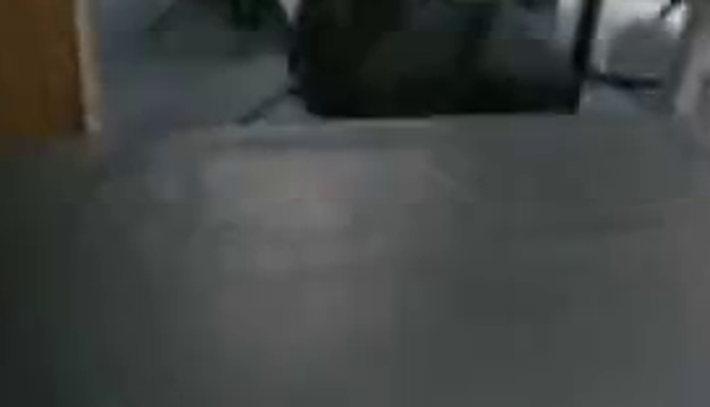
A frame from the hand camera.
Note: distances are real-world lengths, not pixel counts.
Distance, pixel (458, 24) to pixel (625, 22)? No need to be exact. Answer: I get 1.6 meters.
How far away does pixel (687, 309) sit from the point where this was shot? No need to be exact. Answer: Estimated at 0.5 meters.
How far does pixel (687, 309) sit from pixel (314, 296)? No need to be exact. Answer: My estimate is 0.2 meters.
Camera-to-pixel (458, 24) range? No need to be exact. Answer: Roughly 1.6 meters.
